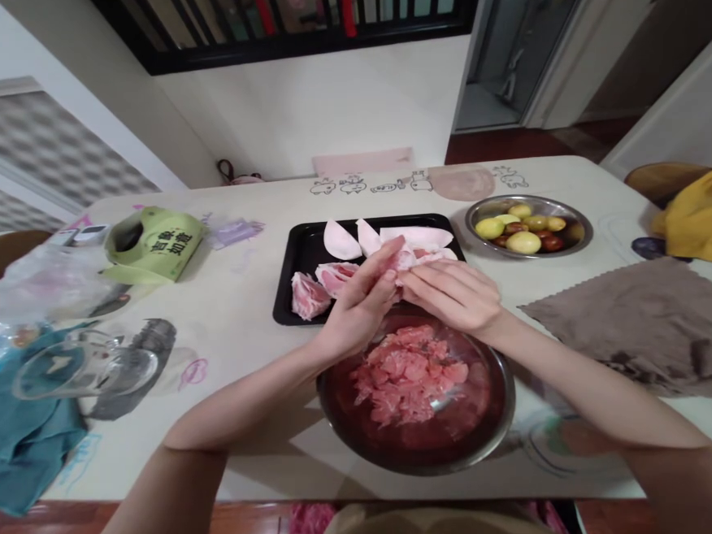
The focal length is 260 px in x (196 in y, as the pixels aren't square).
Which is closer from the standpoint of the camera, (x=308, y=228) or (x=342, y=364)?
(x=342, y=364)

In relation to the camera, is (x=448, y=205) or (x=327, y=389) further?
(x=448, y=205)

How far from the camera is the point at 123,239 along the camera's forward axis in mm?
528

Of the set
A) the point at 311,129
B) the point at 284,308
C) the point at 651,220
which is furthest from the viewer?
the point at 311,129

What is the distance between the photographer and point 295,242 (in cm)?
51.6

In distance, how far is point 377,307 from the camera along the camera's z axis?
0.815 feet

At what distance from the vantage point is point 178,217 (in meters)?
0.560

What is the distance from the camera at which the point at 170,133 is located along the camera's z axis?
1013 millimetres

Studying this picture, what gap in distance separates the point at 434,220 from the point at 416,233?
5.4cm

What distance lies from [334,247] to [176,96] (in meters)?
0.975

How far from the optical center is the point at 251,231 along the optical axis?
58.5cm

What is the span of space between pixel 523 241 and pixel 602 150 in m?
2.512

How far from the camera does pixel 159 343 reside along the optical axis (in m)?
0.450

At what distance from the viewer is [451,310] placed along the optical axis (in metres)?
0.215

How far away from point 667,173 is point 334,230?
2.523ft

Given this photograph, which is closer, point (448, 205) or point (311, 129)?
point (448, 205)

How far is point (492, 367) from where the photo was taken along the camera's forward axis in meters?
0.301

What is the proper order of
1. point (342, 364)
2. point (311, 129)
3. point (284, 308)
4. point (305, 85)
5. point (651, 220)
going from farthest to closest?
point (311, 129), point (305, 85), point (651, 220), point (284, 308), point (342, 364)

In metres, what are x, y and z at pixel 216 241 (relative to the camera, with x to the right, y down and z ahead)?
(-0.310, -0.076, 0.575)

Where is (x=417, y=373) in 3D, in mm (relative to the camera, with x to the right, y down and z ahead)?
(77, 174, 321)

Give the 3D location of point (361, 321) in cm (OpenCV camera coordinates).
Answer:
(0.5, 6.4, 23.2)

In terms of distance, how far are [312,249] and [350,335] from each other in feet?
1.036

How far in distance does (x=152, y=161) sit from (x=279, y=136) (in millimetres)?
480
